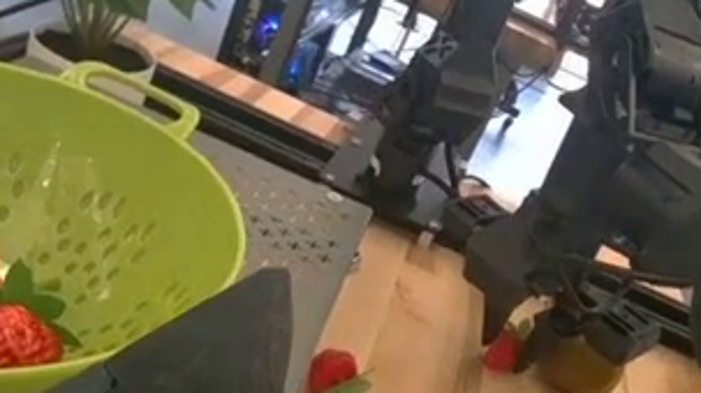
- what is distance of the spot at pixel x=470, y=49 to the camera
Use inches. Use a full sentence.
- The scene depth at the spot at pixel x=470, y=49 is 25.8 inches.
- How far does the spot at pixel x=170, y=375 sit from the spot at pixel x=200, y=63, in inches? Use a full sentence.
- Going straight from the spot at pixel x=200, y=63 to the spot at pixel x=170, y=375 covers 32.3 inches.
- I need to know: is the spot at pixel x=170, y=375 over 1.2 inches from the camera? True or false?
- true
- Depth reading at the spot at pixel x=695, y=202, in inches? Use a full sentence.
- The scene depth at the spot at pixel x=695, y=202 is 16.6 inches.
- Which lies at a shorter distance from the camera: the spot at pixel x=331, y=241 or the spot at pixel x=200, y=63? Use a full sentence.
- Depth-wise, of the spot at pixel x=331, y=241 and the spot at pixel x=200, y=63, the nearer is the spot at pixel x=331, y=241.
